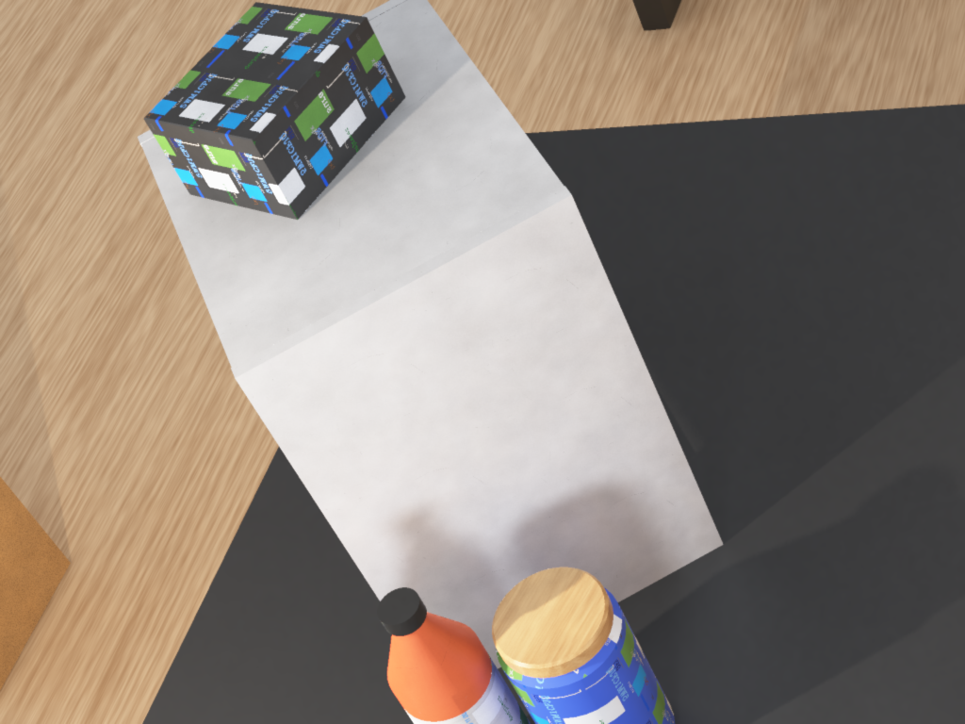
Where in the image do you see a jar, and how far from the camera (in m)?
(575,653), 1.226 m

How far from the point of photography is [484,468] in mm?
1315

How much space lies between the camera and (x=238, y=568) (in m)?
1.614

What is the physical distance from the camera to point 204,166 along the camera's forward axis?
4.306 ft

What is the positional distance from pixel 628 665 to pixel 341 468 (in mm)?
233

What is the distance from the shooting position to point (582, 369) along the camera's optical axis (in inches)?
50.87

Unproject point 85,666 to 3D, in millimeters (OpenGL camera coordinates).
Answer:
(-528, -404, -2500)

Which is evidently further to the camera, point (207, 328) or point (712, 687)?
point (207, 328)

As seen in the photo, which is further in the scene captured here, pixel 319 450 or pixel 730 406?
pixel 730 406

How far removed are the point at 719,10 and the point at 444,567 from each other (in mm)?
1845

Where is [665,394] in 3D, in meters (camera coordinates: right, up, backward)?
(0.154, -0.027, -1.576)

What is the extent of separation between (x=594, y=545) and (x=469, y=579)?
0.098 m

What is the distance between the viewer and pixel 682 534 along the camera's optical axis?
1.421 meters

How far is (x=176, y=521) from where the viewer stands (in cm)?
263.3

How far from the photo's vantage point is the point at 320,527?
1.614m

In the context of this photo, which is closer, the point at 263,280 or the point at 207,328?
the point at 263,280

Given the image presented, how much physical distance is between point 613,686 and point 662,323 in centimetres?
46.2

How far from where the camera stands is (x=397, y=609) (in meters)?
1.226
